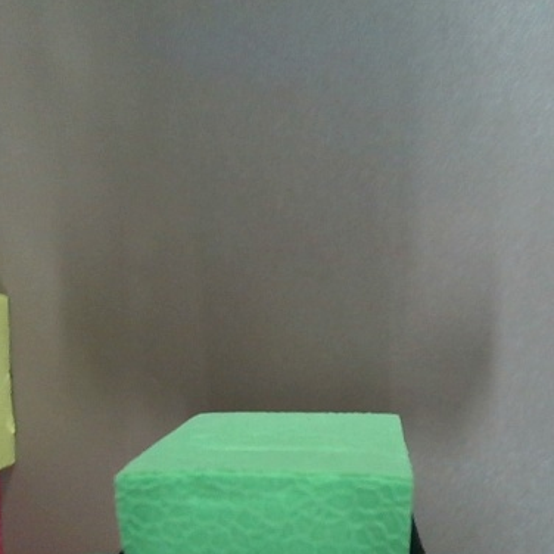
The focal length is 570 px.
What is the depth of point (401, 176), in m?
0.182
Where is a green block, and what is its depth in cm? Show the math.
Pixel: (264, 522)
Endpoints: (123, 545), (407, 545)
Apparent span = 407 - 123 = 284 px
True span ≈ 5.6 cm
Depth = focal length * true span / apparent span = 570 * 5.6 / 284 = 11.2 cm
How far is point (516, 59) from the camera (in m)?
0.174
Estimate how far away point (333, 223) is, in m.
0.187
